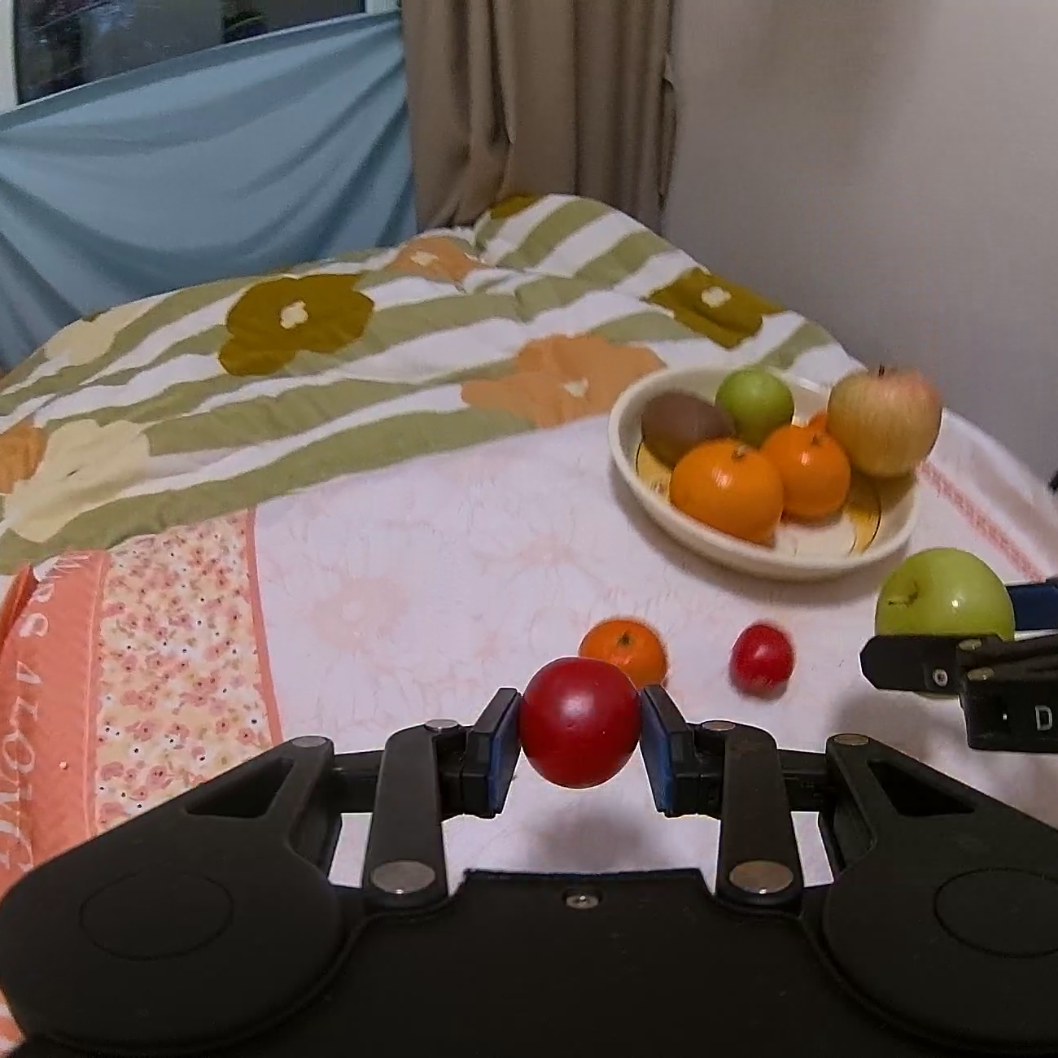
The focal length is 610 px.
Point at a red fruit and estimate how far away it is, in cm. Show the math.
Position in the image: (577, 706)
Endpoints: (579, 657), (579, 788)
Size in pixels = 788 - 657 = 131 px
Real size ≈ 3.1 cm
Depth = focal length × real size / size in pixels = 610 × 3.1 / 131 = 14.4 cm
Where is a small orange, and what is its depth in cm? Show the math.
Position in the image: (622, 640)
Endpoints: (591, 628), (667, 670)
Size in pixels = √((667 - 591)² + (670 - 628)²) = 87 px
Real size ≈ 3.7 cm
Depth = focal length × real size / size in pixels = 610 × 3.7 / 87 = 25.9 cm
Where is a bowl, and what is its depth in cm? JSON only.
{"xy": [876, 523], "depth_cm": 34.7}
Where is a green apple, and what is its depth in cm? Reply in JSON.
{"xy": [758, 398], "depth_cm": 36.5}
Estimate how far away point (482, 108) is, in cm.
92.9
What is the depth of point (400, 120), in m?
1.09
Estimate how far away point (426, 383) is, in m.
0.75
